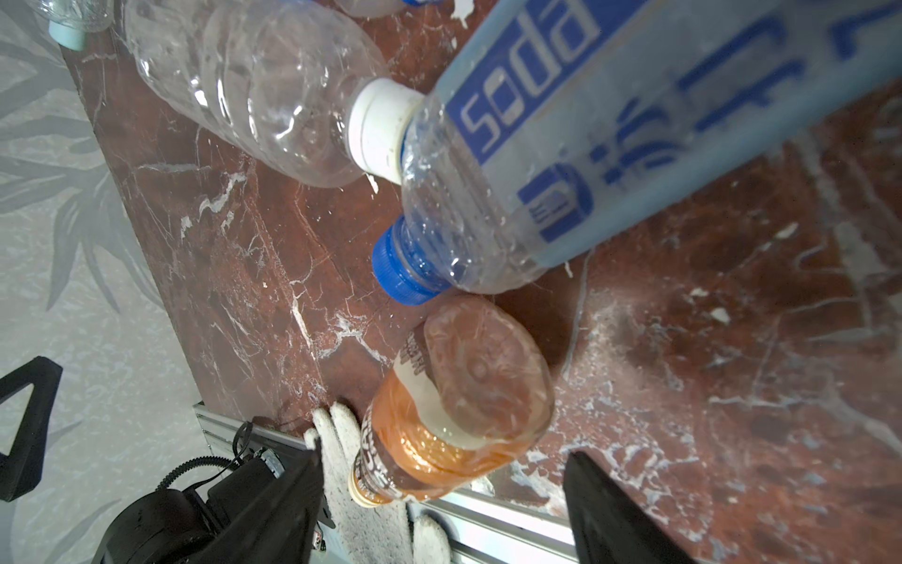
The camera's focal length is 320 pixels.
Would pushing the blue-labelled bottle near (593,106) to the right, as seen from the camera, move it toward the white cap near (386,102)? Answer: no
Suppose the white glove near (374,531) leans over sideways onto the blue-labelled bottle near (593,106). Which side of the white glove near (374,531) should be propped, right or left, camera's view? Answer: right
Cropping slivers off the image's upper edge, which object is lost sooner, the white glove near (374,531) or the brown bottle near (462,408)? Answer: the brown bottle
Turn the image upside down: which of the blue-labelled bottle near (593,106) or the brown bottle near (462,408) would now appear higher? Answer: the brown bottle
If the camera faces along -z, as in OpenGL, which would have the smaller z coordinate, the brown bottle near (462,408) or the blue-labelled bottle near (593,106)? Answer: the brown bottle
